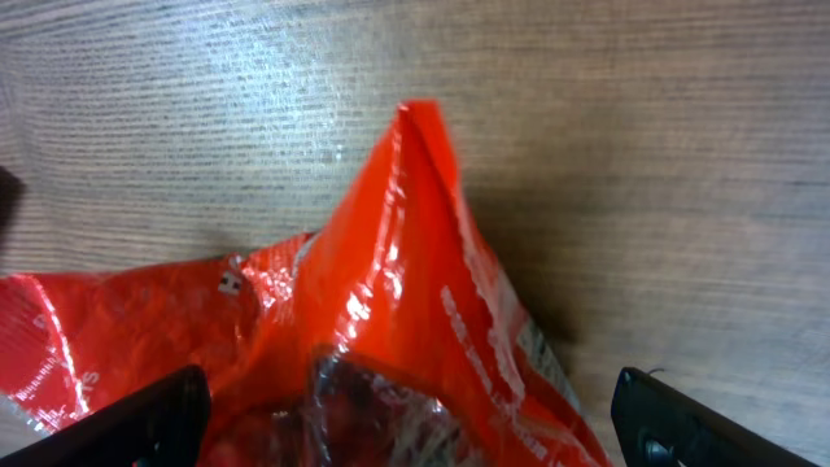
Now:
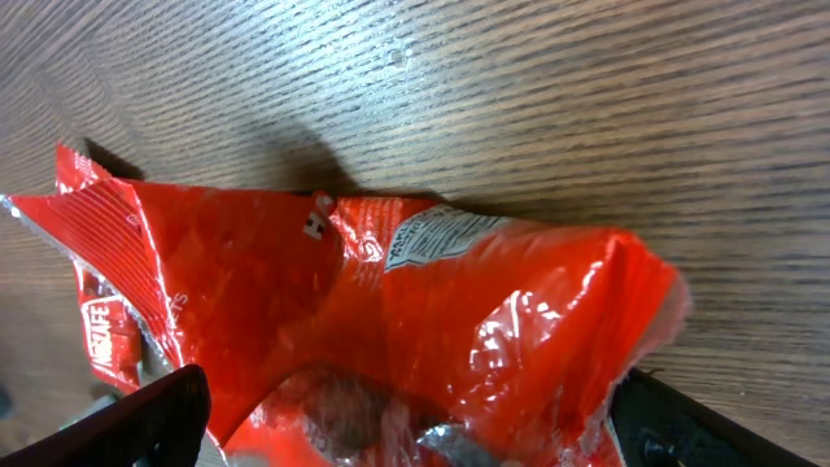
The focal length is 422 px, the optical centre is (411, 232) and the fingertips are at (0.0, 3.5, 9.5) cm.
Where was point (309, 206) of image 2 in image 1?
[222, 267]
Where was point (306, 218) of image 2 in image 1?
[220, 277]
